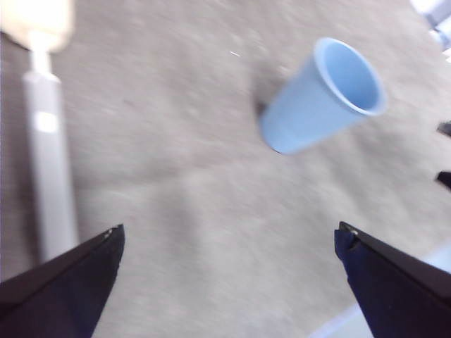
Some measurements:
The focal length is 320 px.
Is it a move to the right to line the TCP up with the grey handle at (53, 193)? no
How far should you strafe to line up with the cup at (335, 91)? Give it in cm. Round it. right 9 centimetres
Per the end effector's camera, does it need to go up or down to point at the cup at (335, 91)? up
What distance along the pointing axis separates the jaws from the grey handle at (53, 193)? Give it in cm. Round it. 9 centimetres
